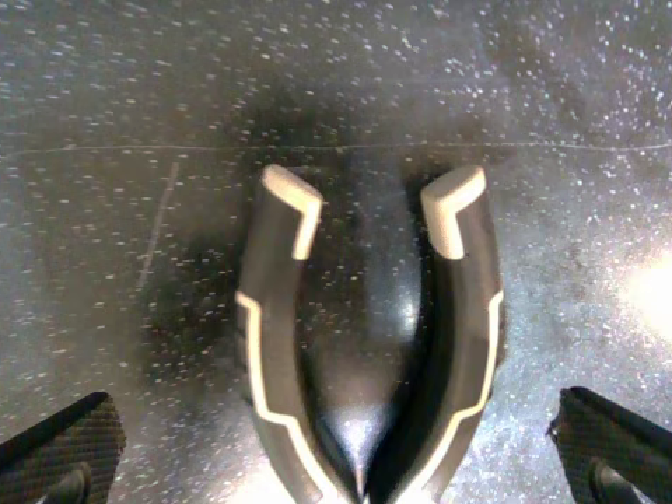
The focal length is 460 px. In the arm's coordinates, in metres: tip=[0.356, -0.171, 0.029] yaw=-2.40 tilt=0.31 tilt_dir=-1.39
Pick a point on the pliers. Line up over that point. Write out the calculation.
Pliers: at (423, 447)
Where the gripper would land: (322, 385)
Gap right in the image: about 0.021 m
Gap up in the image: about -0.008 m
Image right, in the arm's axes = (cos(yaw), sin(yaw)) = (cos(-2.40), sin(-2.40)) = (-0.737, -0.675)
Image up, in the arm's axes = (-sin(yaw), cos(yaw)) = (0.675, -0.737)
Move = gap right * image right + gap up * image up = 0.021 * (-0.737, -0.675) + (-0.008) * (0.675, -0.737) = (-0.021, -0.008) m
New position = tip + move = (0.356, -0.171) + (-0.021, -0.008) = (0.335, -0.179) m
Distance to move = sqrt((-0.021)^2 + (-0.008)^2) = 0.022 m
Lined up already (within 0.02 m)? 0.022 >= 0.02, so no
